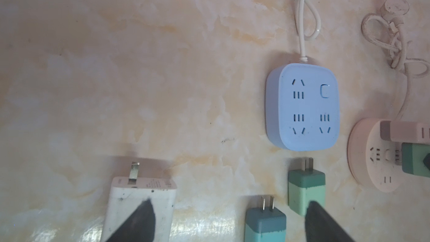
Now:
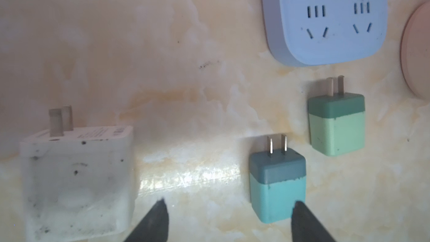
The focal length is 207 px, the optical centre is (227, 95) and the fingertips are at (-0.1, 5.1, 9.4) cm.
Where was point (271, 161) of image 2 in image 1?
[263, 216]
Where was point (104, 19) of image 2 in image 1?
[167, 104]
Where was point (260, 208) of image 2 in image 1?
out of view
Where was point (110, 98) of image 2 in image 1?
[161, 157]
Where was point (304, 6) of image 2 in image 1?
[292, 114]
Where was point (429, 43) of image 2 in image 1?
[363, 147]
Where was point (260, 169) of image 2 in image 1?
[255, 221]
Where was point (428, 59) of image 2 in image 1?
[363, 158]
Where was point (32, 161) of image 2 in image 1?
[119, 201]
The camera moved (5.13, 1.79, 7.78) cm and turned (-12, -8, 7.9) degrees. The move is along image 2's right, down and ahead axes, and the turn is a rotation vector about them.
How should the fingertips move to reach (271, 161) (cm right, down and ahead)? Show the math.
Match in image 1: (263, 216)
Lens distortion: small
With the camera's turn undone = (263, 216) rotated by (12, 8, -7.9) degrees = (302, 159)
Disparity in x = 302 − 271 = 31 px
Pixels from centre = 302 − 227 = 75 px
Depth = (focal length × move right − pixels from centre × move ahead) / disparity = (207 × 5.13 − 75 × 7.78) / 31 = (1061.91 − 583.5) / 31 = 478.41 / 31 = 15.4 cm
Right of the camera ≈ 3.2 cm
Down from the camera ≈ 4.6 cm
Offset = (right, down, depth) − fingertips = (3.2, 4.6, 15.4) − (-0.1, 5.1, 9.4) = (3.3, -0.5, 6.0) cm
Between the fingers? no
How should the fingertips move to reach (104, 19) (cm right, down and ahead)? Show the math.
Match in image 1: (167, 104)
Lens distortion: small
With the camera's turn undone = (167, 104) rotated by (12, 8, -7.9) degrees = (196, 67)
Disparity in x = 196 − 104 = 92 px
Pixels from centre = 196 − 227 = -31 px
Depth = (focal length × move right − pixels from centre × move ahead) / disparity = (207 × 5.13 − (-31) × 7.78) / 92 = (1061.91 − (-241.18)) / 92 = 1303.09 / 92 = 14.2 cm
Right of the camera ≈ -8.5 cm
Down from the camera ≈ -4.8 cm
Offset = (right, down, depth) − fingertips = (-8.5, -4.8, 14.2) − (-0.1, 5.1, 9.4) = (-8.4, -9.9, 4.8) cm
Between the fingers? no
